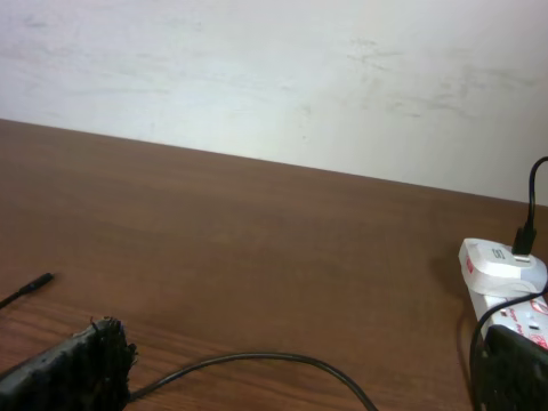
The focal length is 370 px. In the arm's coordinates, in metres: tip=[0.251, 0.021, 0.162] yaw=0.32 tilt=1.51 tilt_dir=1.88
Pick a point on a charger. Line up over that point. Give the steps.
Charger: at (502, 270)
Spot straight below the gripper: below the image
Error right in the image ≈ 0.191 m
Error up in the image ≈ 0.205 m
Image right, in the arm's axes = (cos(yaw), sin(yaw)) = (cos(0.32), sin(0.32)) = (0.949, 0.315)
Image up, in the arm's axes = (-sin(yaw), cos(yaw)) = (-0.315, 0.949)
Move = error right × image right + error up × image up = 0.191 × (0.949, 0.315) + 0.205 × (-0.315, 0.949) = (0.117, 0.255) m
New position = tip + move = (0.251, 0.021) + (0.117, 0.255) = (0.368, 0.276) m
Length of the move = √(0.117² + 0.255²) = 0.281 m
Lined up already (within 0.02 m)? 0.281 ≥ 0.02, so no
